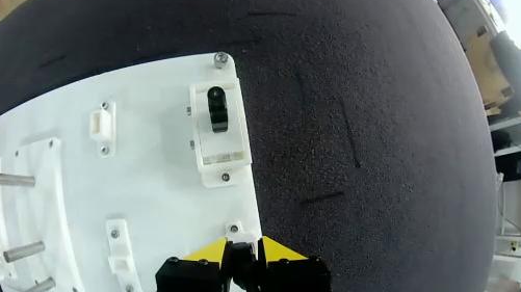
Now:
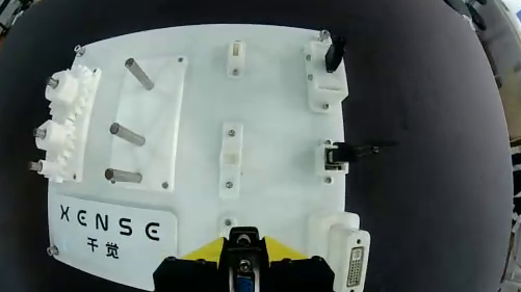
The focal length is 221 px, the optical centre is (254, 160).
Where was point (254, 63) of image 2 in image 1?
[127, 129]
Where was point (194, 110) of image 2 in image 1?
[76, 206]
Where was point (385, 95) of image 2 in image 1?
[321, 127]
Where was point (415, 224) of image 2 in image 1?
[374, 279]
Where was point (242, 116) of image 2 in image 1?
[124, 209]
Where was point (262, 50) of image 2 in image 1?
[136, 106]
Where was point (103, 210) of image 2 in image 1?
out of view
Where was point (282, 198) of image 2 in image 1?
out of view
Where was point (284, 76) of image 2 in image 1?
[165, 141]
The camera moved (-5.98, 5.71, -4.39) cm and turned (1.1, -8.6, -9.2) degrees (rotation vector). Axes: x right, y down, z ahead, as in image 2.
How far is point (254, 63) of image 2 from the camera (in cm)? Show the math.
Match in image 1: (127, 129)
Lens distortion: too large to triangulate
Depth ≈ 18.2 cm
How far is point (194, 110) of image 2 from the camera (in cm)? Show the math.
Match in image 1: (76, 206)
Lens distortion: too large to triangulate
Depth ≈ 17.5 cm
